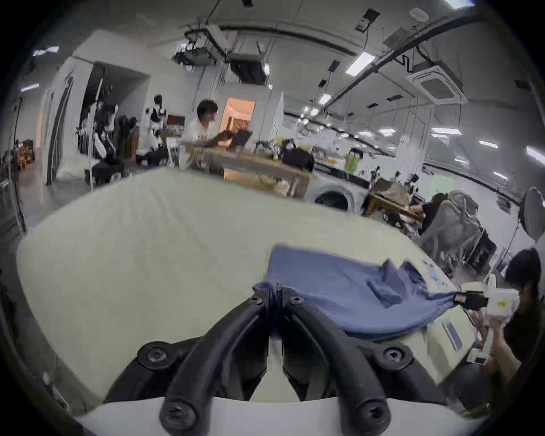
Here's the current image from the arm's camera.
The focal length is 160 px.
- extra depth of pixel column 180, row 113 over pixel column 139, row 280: 3.9 meters
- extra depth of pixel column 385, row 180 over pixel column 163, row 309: 1.4 meters
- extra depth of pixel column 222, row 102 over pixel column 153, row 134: 2.5 meters
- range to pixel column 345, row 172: 1.3 meters
